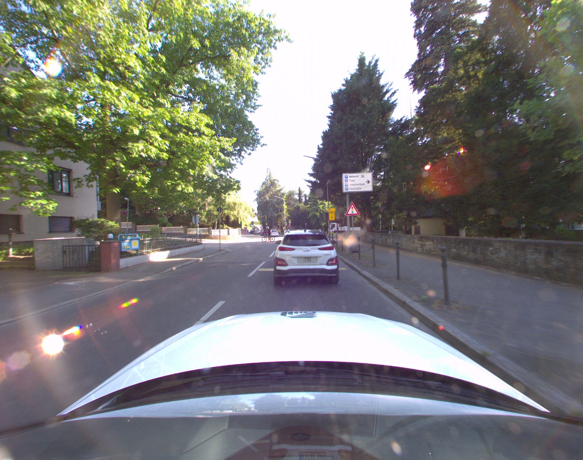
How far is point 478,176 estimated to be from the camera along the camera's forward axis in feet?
32.0

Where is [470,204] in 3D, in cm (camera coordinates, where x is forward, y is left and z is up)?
(1058, -848, 118)

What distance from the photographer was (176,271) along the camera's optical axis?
8.92 metres

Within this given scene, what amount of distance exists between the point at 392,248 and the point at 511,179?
6105 millimetres

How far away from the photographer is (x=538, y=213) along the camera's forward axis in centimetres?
878

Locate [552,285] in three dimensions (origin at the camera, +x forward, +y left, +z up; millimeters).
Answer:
(4613, -5421, -1189)

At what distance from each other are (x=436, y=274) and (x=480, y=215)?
885 cm

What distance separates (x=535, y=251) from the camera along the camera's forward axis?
5.45 metres

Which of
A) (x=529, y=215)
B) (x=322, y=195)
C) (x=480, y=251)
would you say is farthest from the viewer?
(x=322, y=195)

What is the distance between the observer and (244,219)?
33217 mm

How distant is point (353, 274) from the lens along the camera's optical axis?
7.29 meters

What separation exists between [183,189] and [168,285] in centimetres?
671

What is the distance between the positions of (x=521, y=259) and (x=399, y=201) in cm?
758

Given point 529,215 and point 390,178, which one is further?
point 390,178

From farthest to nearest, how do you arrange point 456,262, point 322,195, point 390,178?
point 322,195, point 390,178, point 456,262

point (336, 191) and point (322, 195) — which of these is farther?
point (322, 195)

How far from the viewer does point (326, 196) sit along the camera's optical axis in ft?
78.8

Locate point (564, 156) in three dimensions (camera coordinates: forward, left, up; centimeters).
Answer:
(695, -856, 227)

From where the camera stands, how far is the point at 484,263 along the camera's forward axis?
7.00 metres

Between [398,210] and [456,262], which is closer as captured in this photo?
[456,262]

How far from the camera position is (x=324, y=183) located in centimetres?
2326

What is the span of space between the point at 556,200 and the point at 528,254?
551cm

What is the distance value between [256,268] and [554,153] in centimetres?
1211
